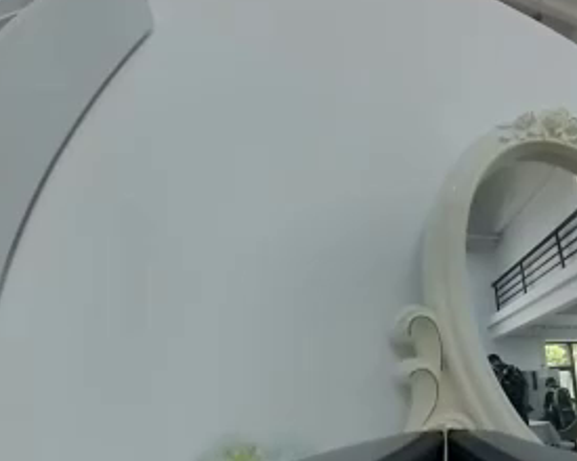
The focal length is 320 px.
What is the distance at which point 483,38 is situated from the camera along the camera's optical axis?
735 millimetres

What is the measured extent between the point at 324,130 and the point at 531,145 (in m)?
0.37

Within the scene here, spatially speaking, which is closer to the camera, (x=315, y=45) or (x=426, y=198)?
(x=426, y=198)

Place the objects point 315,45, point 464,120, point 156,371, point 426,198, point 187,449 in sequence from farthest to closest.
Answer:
point 315,45 > point 464,120 > point 426,198 > point 156,371 > point 187,449

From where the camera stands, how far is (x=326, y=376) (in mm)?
351

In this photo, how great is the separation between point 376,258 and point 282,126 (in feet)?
0.97

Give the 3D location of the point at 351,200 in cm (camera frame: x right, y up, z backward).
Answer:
(9.0, 4.6, -47.1)

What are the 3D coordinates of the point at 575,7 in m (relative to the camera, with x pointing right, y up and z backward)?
(3.348, 3.306, -2.666)

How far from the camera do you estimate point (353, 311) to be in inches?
15.17

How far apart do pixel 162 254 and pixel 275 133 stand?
26.1 cm

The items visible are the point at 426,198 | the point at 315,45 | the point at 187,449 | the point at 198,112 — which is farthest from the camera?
the point at 315,45

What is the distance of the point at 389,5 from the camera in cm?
83.4

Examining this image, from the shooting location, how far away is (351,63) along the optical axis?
66.1 cm

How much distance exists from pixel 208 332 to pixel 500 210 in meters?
0.46

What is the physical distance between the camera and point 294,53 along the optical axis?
0.70 metres

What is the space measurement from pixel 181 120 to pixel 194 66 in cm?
18.0

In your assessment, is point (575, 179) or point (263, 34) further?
point (263, 34)

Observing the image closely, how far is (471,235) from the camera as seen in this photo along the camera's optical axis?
1.277ft

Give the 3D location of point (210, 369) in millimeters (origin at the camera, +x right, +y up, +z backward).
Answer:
(-100, -160, -383)

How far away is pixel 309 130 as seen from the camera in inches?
22.00

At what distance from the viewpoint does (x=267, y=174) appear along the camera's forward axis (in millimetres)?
520

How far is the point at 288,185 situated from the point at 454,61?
0.53m

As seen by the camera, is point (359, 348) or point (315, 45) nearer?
point (359, 348)
